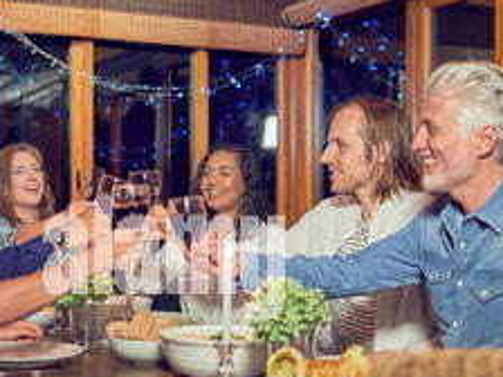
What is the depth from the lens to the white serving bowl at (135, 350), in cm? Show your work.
Edges: (111, 350), (162, 352)
True size across the line of sight ≈ 11.1 cm
Size in the image = sqrt((162 - 111)^2 + (352 - 350)^2) = 51 px
Focal length ≈ 860 px
Distance from the camera = focal length * true size / size in the image = 860 * 11.1 / 51 = 187.2 cm
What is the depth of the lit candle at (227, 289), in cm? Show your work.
Edges: (226, 238), (226, 352)
True size across the line of sight ≈ 19.6 cm
Size in the image = 352 - 238 = 114 px
Distance from the camera = focal length * true size / size in the image = 860 * 19.6 / 114 = 147.9 cm
